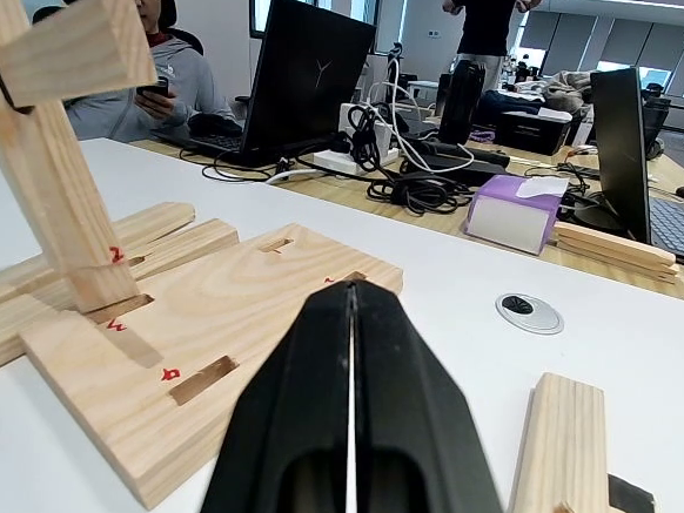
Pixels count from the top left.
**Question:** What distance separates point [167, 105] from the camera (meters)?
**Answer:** 0.825 meters.

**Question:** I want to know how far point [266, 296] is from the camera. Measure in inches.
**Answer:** 10.4 inches.

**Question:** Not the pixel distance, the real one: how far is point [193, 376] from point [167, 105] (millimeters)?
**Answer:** 810 millimeters.

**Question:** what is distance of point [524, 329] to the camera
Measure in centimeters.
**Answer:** 29.9 centimeters.

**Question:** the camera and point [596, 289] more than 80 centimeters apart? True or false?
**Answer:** False.

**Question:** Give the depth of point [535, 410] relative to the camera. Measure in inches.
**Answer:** 8.2 inches.

